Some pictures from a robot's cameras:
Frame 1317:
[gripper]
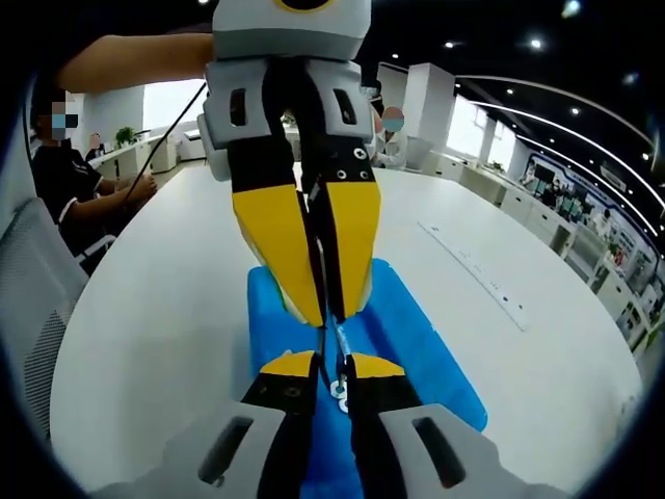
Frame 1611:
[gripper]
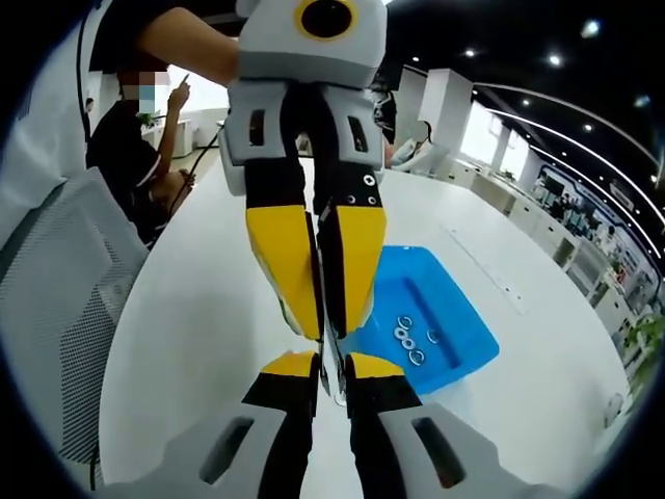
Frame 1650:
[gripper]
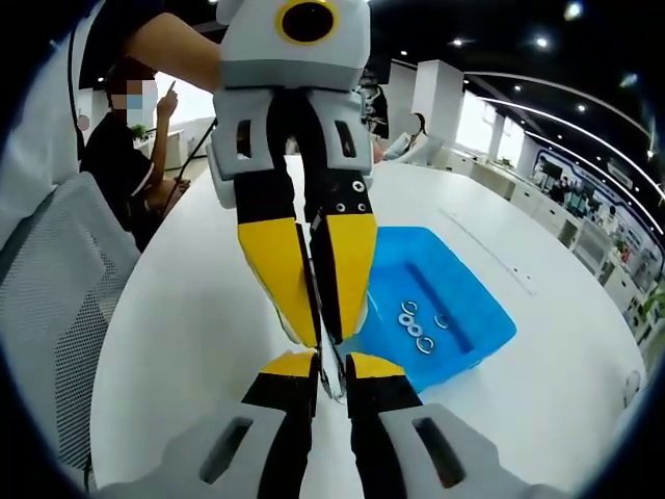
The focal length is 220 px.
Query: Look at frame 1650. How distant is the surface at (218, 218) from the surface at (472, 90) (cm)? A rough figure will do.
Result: 607 cm.
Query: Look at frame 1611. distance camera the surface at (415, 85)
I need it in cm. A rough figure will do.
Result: 349 cm.
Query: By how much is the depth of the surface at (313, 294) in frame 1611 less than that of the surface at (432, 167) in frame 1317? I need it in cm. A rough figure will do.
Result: 332 cm.
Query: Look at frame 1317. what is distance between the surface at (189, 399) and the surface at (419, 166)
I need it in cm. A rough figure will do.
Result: 247 cm.
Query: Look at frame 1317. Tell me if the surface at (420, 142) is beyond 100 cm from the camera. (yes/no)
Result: Yes.
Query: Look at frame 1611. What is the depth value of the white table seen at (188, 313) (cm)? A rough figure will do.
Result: 19 cm.
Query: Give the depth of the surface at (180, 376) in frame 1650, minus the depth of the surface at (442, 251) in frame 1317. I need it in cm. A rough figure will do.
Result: -22 cm.
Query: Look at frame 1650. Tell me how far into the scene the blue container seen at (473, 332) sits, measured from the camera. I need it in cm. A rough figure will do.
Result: 18 cm.
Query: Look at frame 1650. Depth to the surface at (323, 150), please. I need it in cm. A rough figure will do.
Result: 9 cm.
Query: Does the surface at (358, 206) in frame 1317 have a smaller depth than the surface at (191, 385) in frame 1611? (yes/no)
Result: Yes.
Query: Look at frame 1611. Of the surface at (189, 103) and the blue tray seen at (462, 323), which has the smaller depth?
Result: The blue tray seen at (462, 323).
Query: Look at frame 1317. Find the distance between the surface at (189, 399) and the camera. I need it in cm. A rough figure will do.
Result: 11 cm.
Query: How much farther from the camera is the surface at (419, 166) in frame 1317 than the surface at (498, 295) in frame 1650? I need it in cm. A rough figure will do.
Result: 186 cm.
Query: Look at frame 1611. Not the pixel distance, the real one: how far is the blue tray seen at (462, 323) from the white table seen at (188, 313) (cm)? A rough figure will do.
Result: 29 cm.
